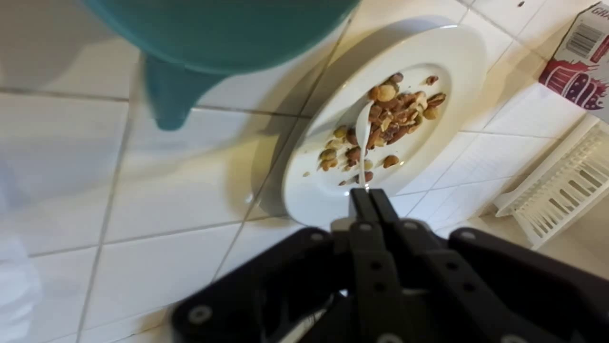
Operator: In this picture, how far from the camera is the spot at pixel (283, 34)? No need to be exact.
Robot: about 129mm
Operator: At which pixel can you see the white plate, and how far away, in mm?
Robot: (468, 66), 292mm
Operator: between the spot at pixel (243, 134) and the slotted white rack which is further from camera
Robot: the slotted white rack
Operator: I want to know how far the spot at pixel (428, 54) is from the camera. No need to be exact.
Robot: about 255mm
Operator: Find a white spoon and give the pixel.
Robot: (363, 128)
